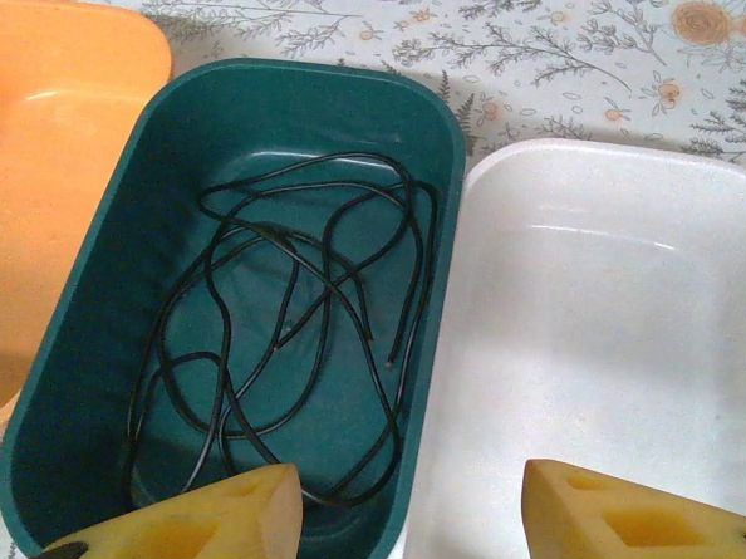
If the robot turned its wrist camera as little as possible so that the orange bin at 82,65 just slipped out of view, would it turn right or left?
right
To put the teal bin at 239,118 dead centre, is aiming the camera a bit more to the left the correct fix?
yes
